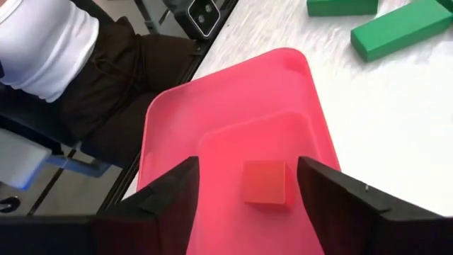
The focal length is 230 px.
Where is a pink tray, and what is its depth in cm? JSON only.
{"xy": [233, 106], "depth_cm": 20.5}
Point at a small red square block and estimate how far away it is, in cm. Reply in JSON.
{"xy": [265, 182], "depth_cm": 15.8}
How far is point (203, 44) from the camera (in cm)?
29.3
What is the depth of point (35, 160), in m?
0.508
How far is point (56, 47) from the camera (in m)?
0.488
